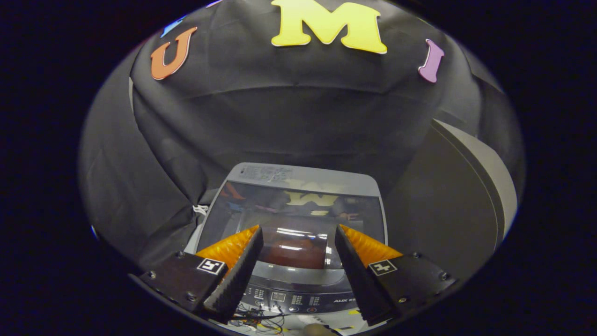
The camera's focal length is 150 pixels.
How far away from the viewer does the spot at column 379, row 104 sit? Around 43.3 cm.
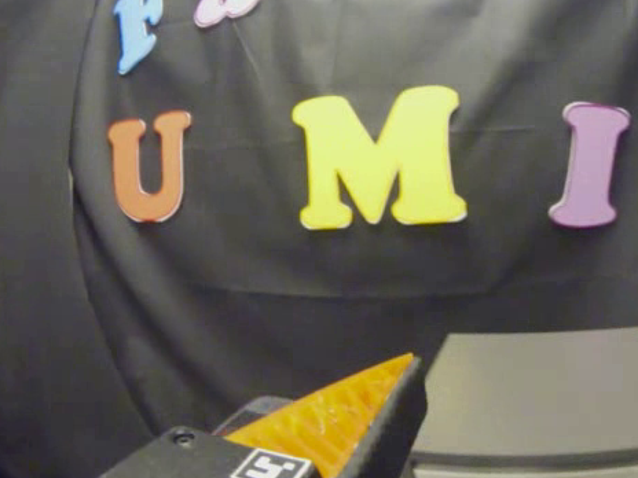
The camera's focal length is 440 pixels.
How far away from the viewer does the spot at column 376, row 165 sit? Around 90.4 cm.
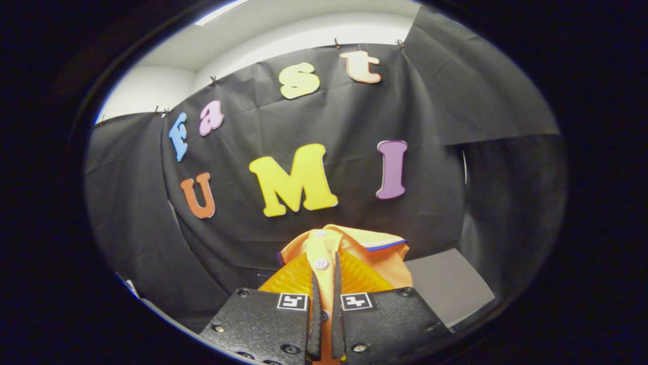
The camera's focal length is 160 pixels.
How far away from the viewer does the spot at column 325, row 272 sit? Around 10.5 cm.
